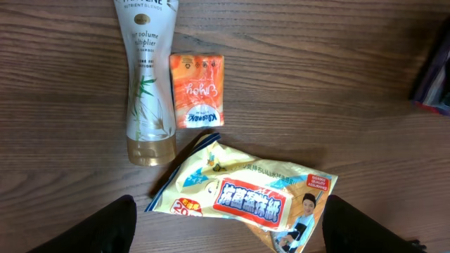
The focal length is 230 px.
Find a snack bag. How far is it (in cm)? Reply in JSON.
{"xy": [227, 185], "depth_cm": 27.1}
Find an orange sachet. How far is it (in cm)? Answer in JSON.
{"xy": [197, 69], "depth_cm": 21.8}
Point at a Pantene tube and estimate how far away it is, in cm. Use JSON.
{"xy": [148, 16], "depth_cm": 17.5}
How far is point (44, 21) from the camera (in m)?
0.199
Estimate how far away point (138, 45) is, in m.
0.181
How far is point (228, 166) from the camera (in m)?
0.285
